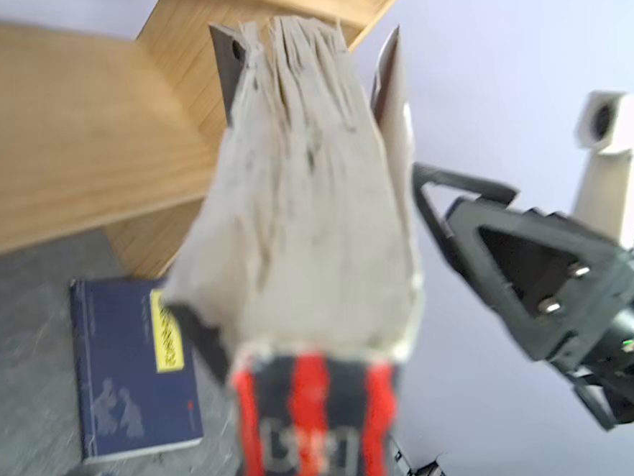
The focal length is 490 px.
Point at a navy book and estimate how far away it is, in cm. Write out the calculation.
Location: (135, 366)
Edge pixels: (128, 280), (144, 453)
Span in pixels = √((144 − 128)² + (453 − 280)²) = 174 px
Physical span ≈ 18.4 cm
Distance = focal length × physical span ÷ span in pixels = 490 × 18.4 ÷ 174 = 51.8 cm
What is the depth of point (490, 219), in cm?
23.1
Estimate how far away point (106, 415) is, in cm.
49.5
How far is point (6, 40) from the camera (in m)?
0.420
